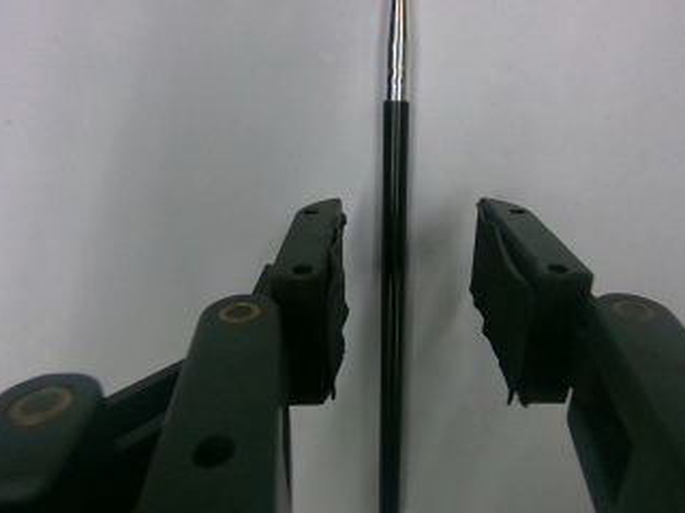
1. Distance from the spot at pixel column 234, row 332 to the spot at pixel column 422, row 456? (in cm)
about 9 cm
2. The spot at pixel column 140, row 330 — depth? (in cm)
about 13 cm
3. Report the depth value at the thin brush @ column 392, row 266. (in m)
about 0.12 m
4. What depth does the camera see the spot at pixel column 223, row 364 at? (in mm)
about 63 mm
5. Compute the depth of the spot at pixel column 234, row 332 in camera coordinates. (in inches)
about 3 in
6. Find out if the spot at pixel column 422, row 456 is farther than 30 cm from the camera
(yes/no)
no
